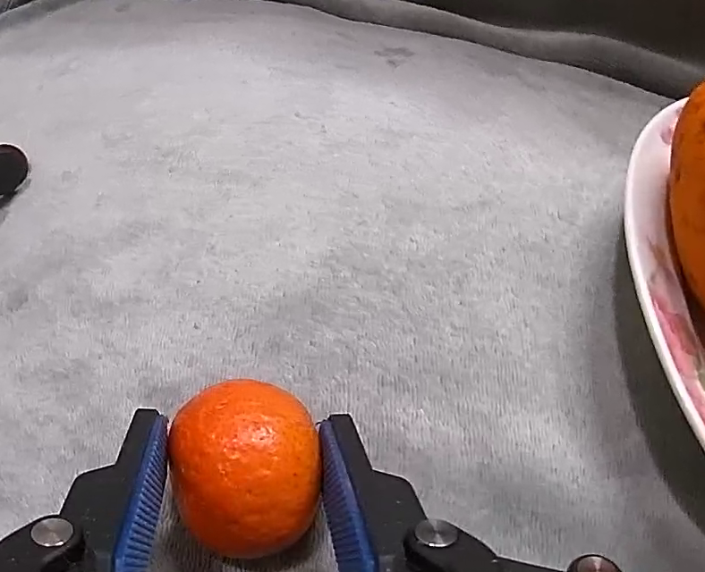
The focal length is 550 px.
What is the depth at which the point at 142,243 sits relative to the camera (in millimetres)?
182

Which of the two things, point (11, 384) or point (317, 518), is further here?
point (11, 384)

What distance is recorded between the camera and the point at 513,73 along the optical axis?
226 mm

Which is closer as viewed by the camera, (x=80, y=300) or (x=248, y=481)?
(x=248, y=481)

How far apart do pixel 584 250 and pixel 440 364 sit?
0.06 m

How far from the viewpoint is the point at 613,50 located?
0.23 m

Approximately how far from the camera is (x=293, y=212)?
0.19 metres

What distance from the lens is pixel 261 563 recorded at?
0.12 metres

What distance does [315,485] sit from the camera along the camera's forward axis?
11.1 centimetres

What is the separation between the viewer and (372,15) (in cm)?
26.7

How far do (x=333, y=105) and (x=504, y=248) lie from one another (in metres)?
0.10

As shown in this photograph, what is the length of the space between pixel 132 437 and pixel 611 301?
0.456ft

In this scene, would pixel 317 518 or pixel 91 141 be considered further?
pixel 91 141

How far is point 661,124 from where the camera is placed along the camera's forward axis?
0.527 feet

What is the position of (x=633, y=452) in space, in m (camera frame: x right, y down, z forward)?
(0.077, 0.043, 0.130)

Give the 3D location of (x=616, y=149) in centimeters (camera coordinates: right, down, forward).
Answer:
(10.6, -5.2, 19.5)

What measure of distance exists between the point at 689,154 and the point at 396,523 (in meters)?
0.12
